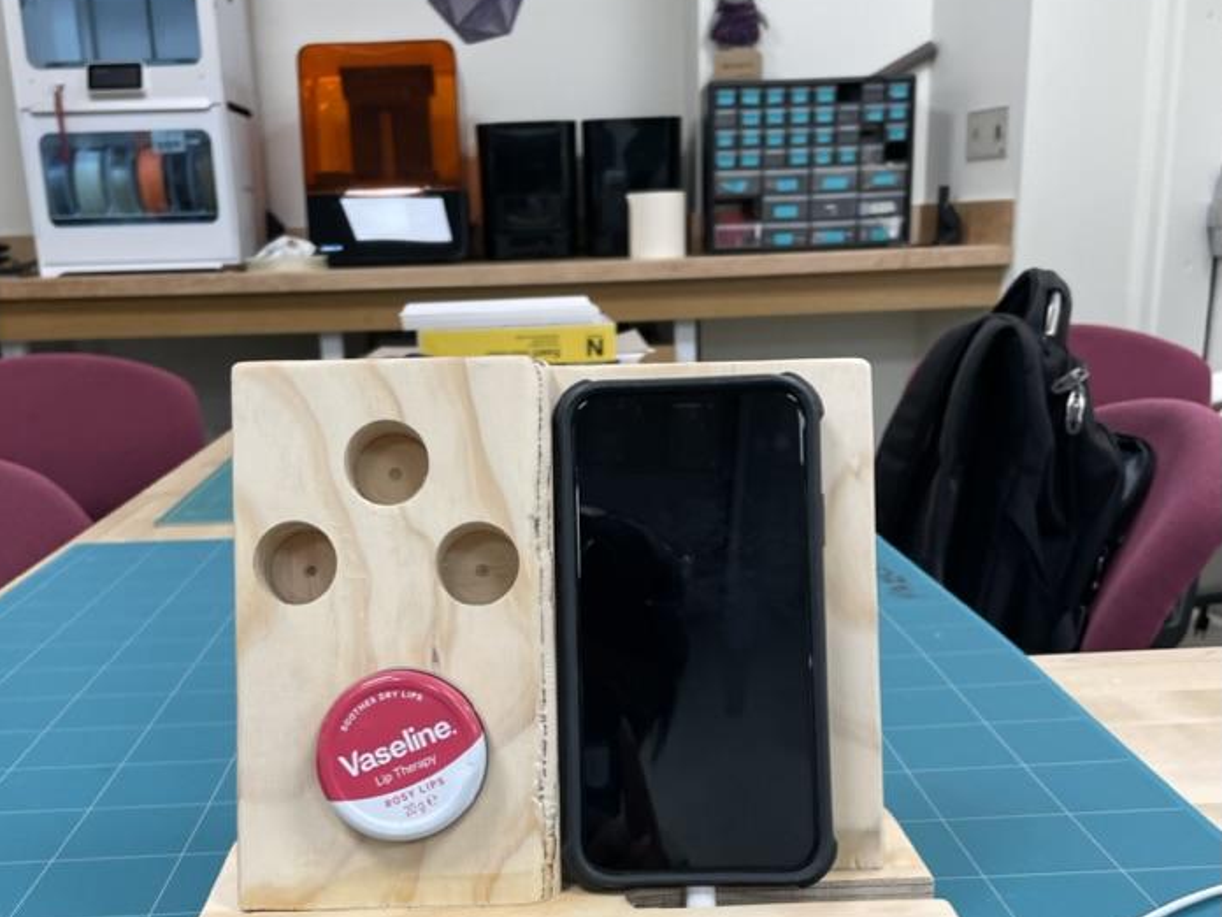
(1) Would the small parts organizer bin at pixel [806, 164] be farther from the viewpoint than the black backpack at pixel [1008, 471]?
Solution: yes
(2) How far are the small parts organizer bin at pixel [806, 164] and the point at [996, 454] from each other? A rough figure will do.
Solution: 1.9 m
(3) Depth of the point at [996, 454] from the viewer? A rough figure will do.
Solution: 2.0 m
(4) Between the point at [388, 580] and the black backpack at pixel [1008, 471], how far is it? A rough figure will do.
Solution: 1.2 m
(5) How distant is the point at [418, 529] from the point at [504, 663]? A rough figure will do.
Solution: 0.1 m
